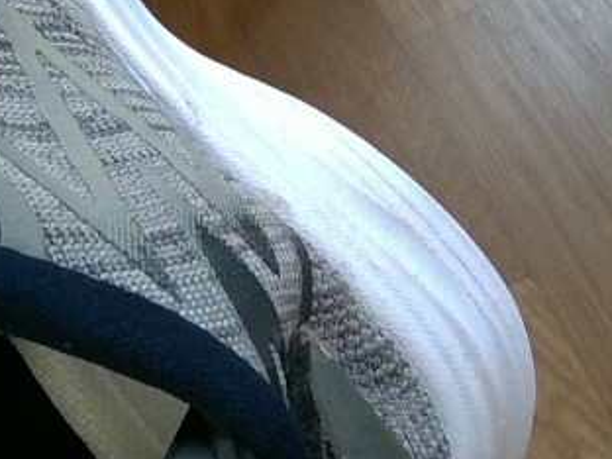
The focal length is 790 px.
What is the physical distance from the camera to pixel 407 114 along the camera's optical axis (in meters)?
0.613

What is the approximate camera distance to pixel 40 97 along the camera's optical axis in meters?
0.102

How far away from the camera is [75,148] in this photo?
9.5cm

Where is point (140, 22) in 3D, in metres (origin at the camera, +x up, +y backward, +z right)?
(0.041, -0.152, -0.033)

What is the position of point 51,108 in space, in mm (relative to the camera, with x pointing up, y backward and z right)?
(16, -100, -34)

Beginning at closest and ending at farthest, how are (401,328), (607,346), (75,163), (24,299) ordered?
(24,299), (75,163), (401,328), (607,346)

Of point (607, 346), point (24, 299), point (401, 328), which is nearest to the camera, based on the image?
point (24, 299)

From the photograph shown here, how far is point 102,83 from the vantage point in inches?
4.70

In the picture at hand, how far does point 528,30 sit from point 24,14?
548 mm

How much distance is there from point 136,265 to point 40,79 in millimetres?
39

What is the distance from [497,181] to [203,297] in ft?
1.707

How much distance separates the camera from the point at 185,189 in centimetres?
10.5

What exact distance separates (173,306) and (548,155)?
0.536m

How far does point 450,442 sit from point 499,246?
0.461m

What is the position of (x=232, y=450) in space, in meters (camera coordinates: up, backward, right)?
(-0.021, -0.074, -0.007)

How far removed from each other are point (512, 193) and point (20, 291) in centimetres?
54.0

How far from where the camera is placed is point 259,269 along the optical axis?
10.2cm

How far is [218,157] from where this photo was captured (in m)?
0.133

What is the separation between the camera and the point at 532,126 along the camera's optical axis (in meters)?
0.590

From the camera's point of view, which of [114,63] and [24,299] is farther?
[114,63]

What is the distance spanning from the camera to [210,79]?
0.505 feet

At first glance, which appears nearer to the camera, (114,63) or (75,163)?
(75,163)

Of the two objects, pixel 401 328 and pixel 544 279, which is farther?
pixel 544 279
